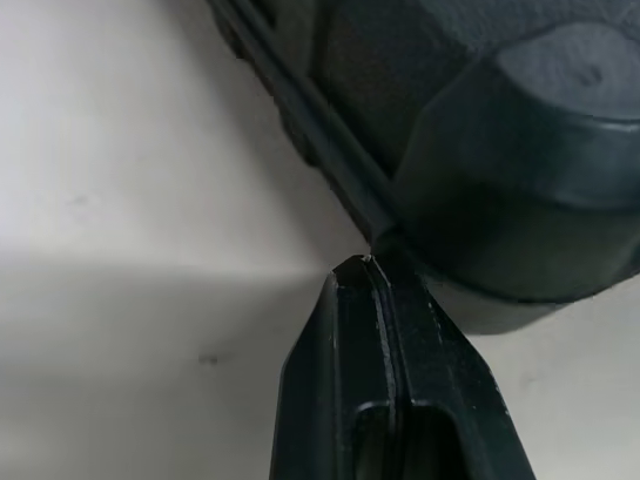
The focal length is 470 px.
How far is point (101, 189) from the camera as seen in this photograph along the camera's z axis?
0.377ft

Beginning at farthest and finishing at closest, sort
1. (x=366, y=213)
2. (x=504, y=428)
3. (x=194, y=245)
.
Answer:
1. (x=194, y=245)
2. (x=366, y=213)
3. (x=504, y=428)

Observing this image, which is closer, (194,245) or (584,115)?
(584,115)

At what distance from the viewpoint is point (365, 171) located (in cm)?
8.8

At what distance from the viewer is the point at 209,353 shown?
0.099 m

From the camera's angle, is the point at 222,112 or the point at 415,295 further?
the point at 222,112

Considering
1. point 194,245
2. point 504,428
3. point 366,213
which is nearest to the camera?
point 504,428

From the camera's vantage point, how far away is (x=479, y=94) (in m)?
0.063

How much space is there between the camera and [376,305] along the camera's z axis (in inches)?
2.82

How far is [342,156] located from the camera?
0.092m

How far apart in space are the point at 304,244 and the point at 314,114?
0.104ft

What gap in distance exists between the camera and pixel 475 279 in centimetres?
8.0

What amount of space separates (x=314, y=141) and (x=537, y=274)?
0.051 metres

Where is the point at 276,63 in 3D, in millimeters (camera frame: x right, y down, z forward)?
(-10, -40, 107)

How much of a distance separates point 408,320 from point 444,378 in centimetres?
1.1

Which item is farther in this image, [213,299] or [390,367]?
[213,299]

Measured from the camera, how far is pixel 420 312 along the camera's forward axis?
7.0 centimetres

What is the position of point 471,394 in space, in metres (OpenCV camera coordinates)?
(0.020, 0.021, 0.061)

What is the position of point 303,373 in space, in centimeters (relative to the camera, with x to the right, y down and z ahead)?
(-0.2, 1.9, 6.4)

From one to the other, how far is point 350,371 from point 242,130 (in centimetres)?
8.5

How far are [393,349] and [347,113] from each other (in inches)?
1.84

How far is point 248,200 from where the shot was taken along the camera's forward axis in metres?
0.117
